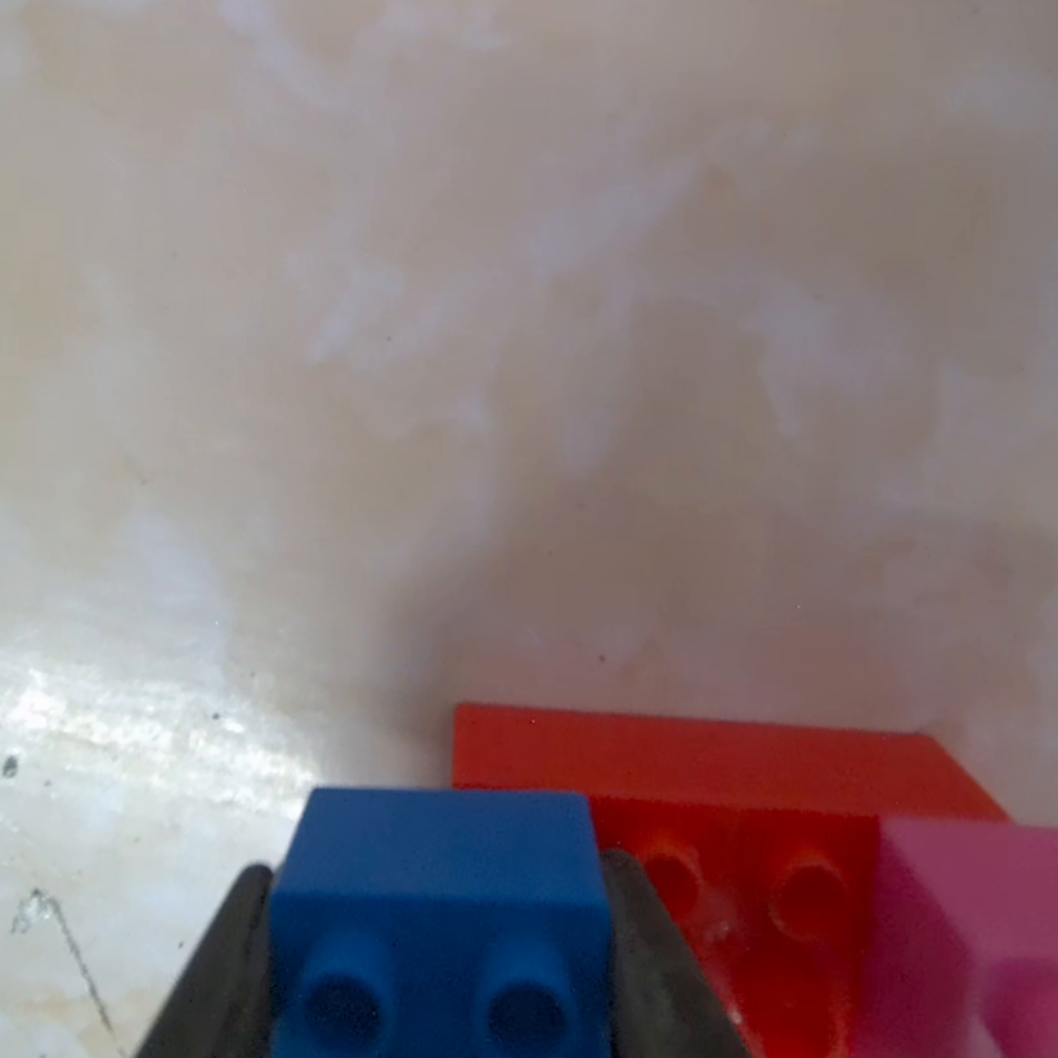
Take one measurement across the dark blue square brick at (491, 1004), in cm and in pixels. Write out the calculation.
Physical size ≈ 2.8 cm
Edge pixels: (276, 1004), (608, 1004)
Size in the image = 608 − 276 = 332 px
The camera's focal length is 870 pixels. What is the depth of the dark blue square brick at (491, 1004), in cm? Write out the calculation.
Distance from the camera = focal length × physical size / size in the image = 870 × 2.8 / 332 = 7.3 cm
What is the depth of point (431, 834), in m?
0.082
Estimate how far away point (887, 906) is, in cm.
8.7
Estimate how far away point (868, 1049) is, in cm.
8.9
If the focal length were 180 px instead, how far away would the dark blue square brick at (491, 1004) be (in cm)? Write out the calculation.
Distance from the camera = focal length × physical size / size in the image = 180 × 2.8 / 332 = 1.5 cm
